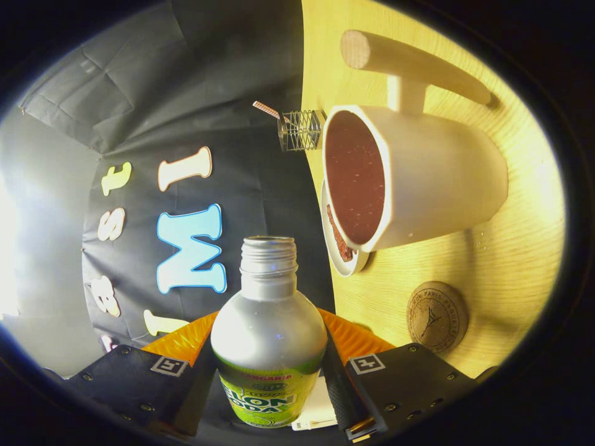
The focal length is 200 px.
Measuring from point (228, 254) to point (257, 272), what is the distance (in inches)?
22.25

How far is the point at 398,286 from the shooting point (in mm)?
195

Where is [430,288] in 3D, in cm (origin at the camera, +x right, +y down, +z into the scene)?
(11.6, 6.1, 13.7)

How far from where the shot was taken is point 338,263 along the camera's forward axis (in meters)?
0.35

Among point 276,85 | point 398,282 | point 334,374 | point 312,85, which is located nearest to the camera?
point 334,374

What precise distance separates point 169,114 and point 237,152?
1.476 ft

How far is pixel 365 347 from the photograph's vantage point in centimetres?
8.3

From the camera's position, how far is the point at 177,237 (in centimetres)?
63.6

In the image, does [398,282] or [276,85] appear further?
[276,85]

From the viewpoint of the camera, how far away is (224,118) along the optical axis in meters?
0.75

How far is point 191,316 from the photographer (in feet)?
1.80

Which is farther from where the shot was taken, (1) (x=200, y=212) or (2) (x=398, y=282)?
(1) (x=200, y=212)

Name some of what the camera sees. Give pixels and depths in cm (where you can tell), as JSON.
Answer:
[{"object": "pale wooden worktop", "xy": [512, 248]}, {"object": "pale wooden T-shaped stand", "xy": [406, 65]}, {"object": "white saucer", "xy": [346, 267], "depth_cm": 32.1}, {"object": "green label", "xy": [269, 400]}, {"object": "round cork coaster", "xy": [436, 317]}, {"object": "small wire basket", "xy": [300, 129]}]

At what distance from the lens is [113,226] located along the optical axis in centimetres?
69.0

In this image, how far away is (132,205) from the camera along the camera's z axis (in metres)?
0.71

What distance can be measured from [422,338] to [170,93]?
44.16 inches

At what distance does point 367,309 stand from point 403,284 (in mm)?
114

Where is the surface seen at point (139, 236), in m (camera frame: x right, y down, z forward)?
(-0.652, 0.057, 0.657)
